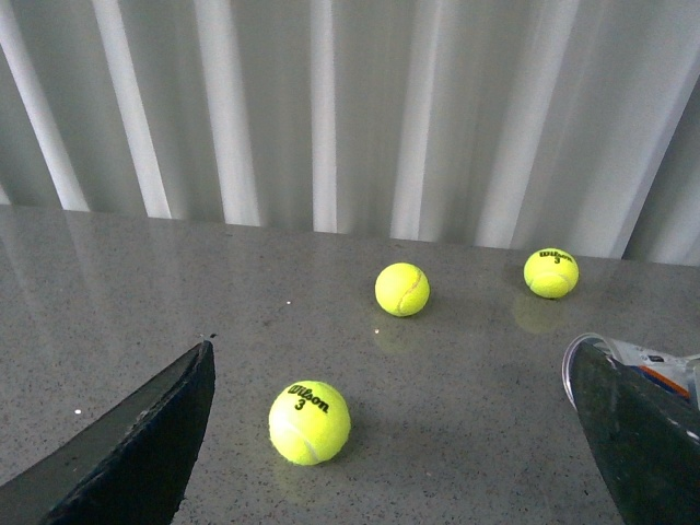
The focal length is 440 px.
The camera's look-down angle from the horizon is 31 degrees.
